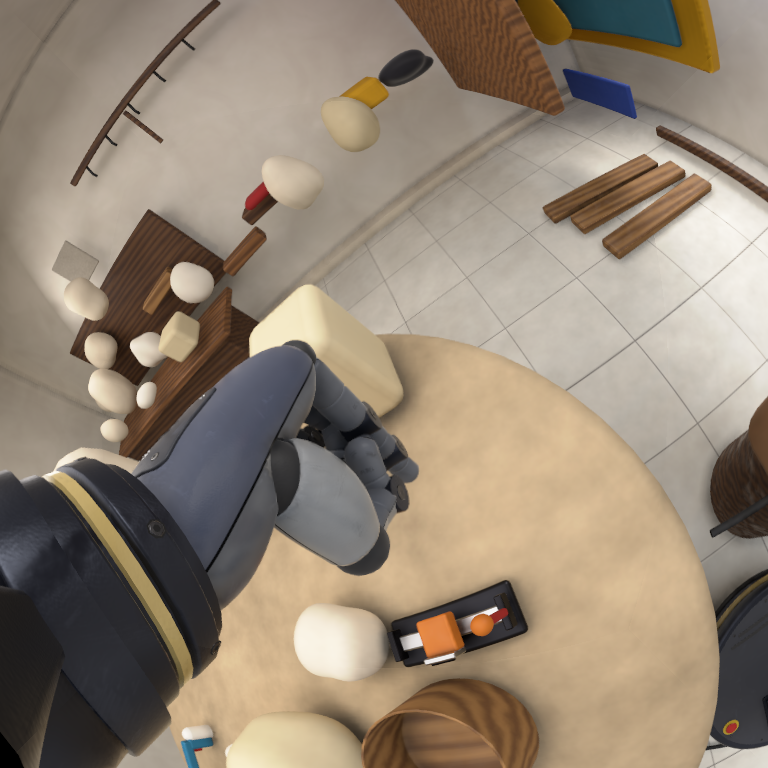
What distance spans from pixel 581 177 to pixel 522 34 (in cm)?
97.3

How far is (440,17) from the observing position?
1.01 meters

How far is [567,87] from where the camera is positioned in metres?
1.78

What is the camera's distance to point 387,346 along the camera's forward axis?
0.79 metres

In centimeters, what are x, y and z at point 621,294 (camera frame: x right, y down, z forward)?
(97.1, -36.6, 122.9)

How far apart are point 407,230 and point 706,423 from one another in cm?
197.6

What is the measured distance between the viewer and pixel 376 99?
136.7 cm

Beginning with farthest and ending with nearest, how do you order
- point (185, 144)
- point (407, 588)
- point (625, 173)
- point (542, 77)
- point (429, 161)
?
point (429, 161) > point (185, 144) > point (625, 173) > point (542, 77) > point (407, 588)

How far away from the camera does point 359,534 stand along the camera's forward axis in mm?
106

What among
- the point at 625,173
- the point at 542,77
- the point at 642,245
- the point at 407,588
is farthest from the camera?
the point at 625,173

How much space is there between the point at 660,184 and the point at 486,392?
1.62 metres

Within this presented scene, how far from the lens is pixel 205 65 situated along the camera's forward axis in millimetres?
1267

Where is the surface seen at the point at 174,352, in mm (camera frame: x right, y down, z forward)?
(-1165, -175, 1777)

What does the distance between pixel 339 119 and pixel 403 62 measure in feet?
1.40

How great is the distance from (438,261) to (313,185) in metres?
0.80

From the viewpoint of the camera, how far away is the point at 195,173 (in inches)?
69.07

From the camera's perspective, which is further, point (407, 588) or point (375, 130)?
point (375, 130)

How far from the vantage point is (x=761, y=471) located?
0.45 m

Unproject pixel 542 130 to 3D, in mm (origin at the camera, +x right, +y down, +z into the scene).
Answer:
(1065, -1703, 1852)

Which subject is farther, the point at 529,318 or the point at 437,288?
the point at 437,288

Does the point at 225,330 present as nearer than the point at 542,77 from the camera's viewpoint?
No

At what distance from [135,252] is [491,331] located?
85.48 inches

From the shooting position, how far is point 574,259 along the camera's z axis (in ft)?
4.65
